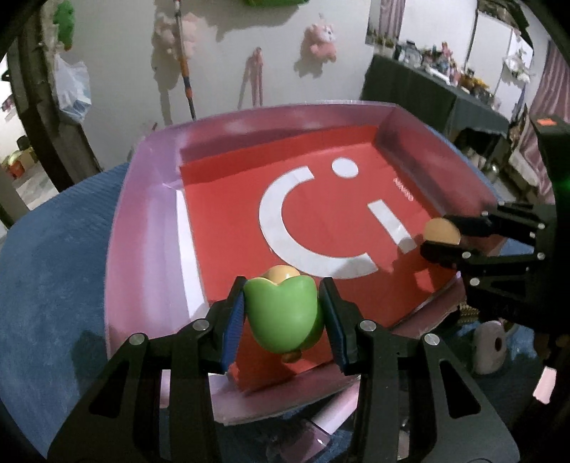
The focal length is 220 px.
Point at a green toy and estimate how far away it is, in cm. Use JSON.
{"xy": [284, 312], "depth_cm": 9.3}
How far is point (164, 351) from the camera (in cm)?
6.2
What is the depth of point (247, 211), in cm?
20.5
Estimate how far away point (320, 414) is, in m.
0.094
